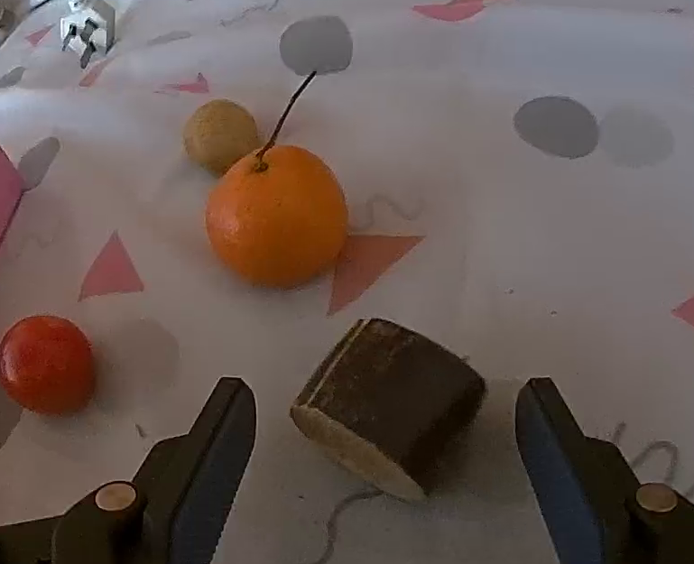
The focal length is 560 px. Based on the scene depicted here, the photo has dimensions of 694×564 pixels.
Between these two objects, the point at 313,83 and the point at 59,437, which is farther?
the point at 313,83

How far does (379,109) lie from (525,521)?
14.6 centimetres

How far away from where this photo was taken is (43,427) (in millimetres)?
144

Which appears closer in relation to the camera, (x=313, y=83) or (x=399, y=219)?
(x=399, y=219)

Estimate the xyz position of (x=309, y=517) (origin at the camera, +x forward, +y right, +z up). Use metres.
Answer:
(0.121, -0.009, -0.055)

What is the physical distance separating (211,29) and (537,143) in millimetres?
178

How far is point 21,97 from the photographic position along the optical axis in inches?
9.11

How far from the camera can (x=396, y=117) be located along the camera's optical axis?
19.2 cm

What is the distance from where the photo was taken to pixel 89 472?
0.134 metres

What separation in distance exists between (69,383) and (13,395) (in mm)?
20

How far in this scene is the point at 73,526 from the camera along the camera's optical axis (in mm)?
69

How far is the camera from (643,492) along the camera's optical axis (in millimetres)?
74

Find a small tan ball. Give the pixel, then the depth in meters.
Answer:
(220, 135), 0.181 meters

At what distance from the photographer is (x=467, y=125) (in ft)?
0.600

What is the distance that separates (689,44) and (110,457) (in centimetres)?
23.4

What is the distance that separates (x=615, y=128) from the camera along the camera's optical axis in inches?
6.73

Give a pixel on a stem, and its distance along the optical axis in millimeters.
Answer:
(282, 121), 201 millimeters

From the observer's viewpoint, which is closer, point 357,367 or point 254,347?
point 357,367

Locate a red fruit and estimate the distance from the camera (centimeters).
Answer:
(46, 363), 13.4 centimeters

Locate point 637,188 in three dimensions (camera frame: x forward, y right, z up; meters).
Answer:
(0.157, 0.092, 0.029)
